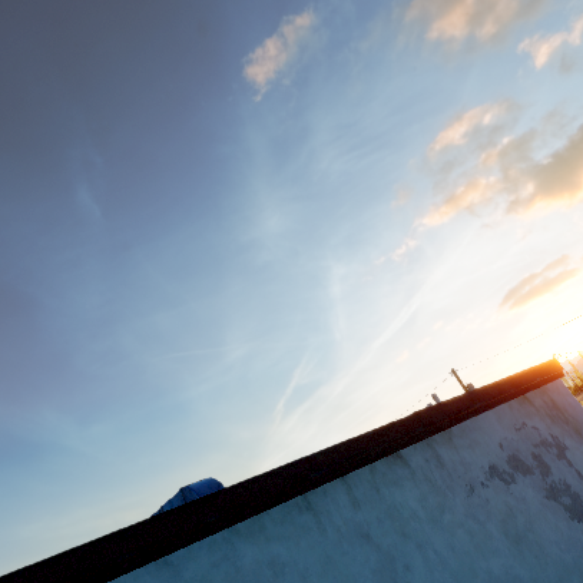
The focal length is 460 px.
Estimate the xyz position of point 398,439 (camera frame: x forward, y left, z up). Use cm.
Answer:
(479, -101, -148)

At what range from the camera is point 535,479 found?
18.2 ft

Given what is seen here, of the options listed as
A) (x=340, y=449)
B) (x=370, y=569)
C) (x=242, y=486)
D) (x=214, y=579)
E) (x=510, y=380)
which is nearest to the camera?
(x=214, y=579)

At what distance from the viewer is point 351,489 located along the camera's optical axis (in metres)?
4.27

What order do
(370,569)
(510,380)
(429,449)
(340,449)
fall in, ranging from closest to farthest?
(370,569)
(340,449)
(429,449)
(510,380)

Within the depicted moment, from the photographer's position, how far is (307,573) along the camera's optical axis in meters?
3.63

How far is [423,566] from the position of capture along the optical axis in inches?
165

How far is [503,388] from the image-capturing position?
20.1 feet

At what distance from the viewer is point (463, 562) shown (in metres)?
4.42

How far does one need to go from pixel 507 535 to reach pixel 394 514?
1322 mm

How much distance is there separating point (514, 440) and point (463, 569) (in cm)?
190

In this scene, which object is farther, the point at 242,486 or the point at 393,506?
the point at 393,506

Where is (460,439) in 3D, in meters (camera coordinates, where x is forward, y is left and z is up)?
(5.35, -1.77, -1.62)

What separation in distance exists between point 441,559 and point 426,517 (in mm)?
331

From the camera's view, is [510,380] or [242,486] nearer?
[242,486]

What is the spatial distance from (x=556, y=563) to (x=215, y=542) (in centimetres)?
356

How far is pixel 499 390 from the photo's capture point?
6068mm

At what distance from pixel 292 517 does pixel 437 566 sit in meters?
1.41

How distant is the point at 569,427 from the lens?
645 centimetres

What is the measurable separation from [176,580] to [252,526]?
0.70 m

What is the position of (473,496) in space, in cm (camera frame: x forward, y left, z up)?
(494, -175, -206)

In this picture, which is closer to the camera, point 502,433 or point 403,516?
point 403,516

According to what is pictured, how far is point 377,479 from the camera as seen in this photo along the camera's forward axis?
448 centimetres
